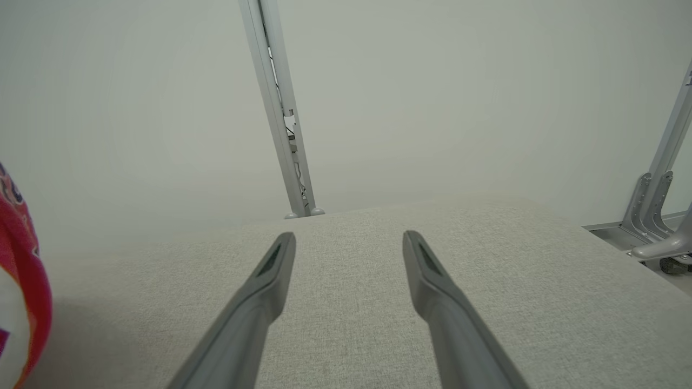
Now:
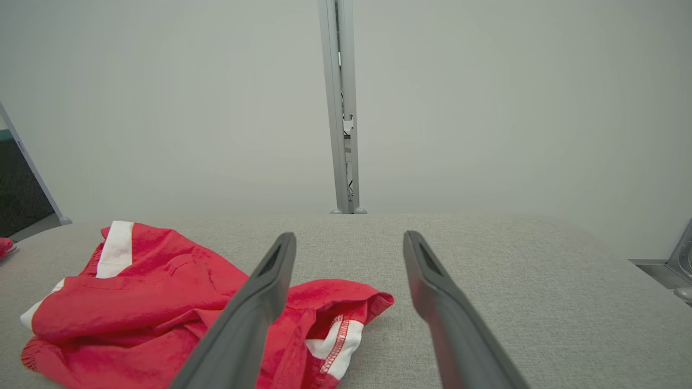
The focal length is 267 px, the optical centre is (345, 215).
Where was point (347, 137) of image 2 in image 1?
[291, 137]
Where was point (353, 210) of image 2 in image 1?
[310, 212]
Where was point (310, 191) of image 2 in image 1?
[260, 198]
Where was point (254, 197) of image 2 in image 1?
[198, 212]
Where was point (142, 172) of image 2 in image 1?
[63, 200]
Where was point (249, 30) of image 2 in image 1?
[162, 26]
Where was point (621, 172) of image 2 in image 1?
[568, 142]
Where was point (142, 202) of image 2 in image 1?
[70, 234]
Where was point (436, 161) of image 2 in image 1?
[388, 151]
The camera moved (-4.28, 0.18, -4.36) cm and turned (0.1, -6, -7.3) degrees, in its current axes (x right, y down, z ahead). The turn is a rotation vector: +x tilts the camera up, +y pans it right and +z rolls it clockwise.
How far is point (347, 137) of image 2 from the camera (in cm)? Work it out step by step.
In image 1: (291, 137)
Lens distortion: small
With the camera's turn undone = (291, 137) rotated by (-0.1, 6, 7.3) degrees = (330, 134)
Parallax in x = 330 - 347 = -17 px
Pixels from centre = 330 - 345 = -15 px
Depth = (focal length × move right - pixels from centre × move ahead) / parallax = (267 × (-4.28) - (-15) × (-4.36)) / (-17) = (-1142.76 - 65.4) / (-17) = -1208.16 / (-17) = 71.1 cm
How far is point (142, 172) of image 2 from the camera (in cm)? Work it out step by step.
In image 1: (63, 200)
Lens distortion: too large to triangulate
Depth by eye ≈ 78.4 cm
